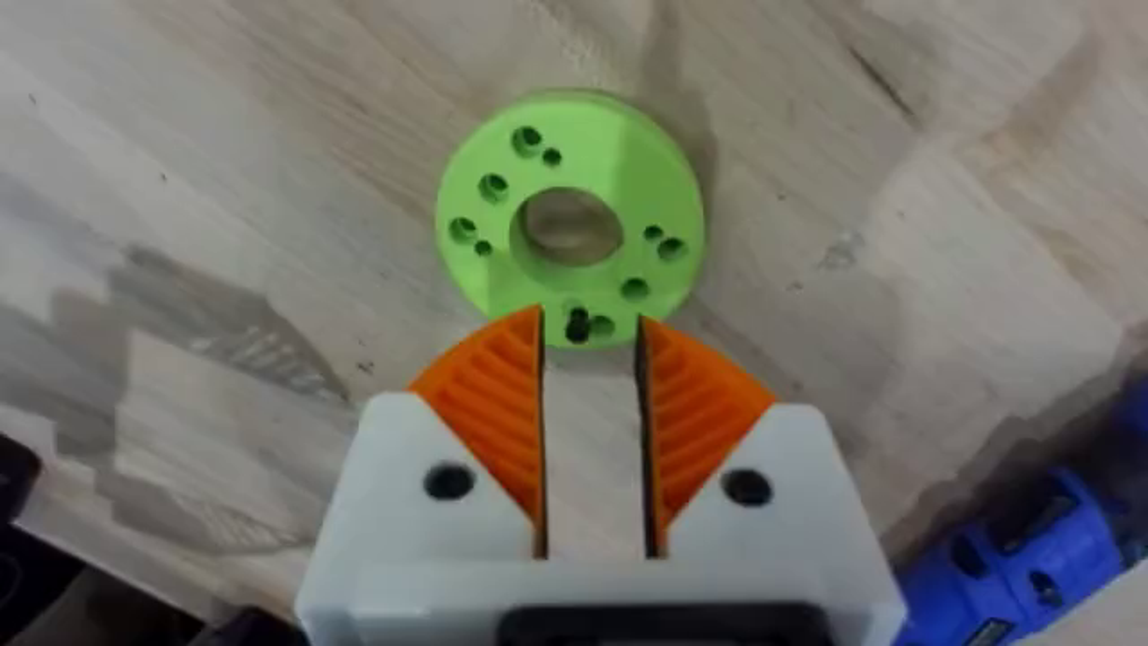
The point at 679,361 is 9.0 centimetres above the work surface.
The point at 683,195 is 1.9 centimetres above the work surface.
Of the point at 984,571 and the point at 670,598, the point at 984,571 is lower.
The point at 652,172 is 1.9 centimetres above the work surface.
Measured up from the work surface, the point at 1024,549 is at 3.2 centimetres.
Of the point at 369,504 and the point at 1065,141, the point at 369,504 is higher.
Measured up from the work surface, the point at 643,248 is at 2.0 centimetres.
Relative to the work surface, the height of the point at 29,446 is 0.0 centimetres.
